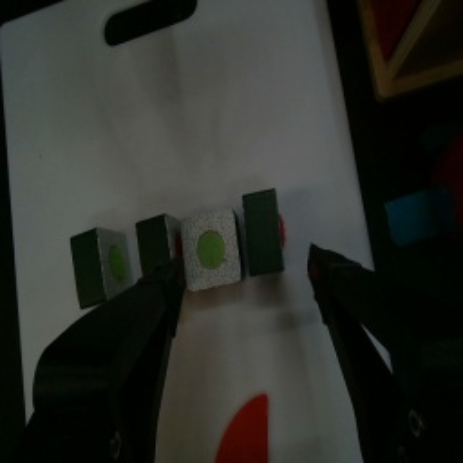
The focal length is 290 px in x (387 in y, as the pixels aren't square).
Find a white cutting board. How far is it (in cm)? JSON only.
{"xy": [216, 145], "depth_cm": 21.4}
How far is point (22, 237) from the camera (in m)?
0.227
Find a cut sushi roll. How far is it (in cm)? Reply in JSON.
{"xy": [190, 254], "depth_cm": 18.5}
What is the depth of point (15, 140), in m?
0.237
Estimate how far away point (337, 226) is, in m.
0.197
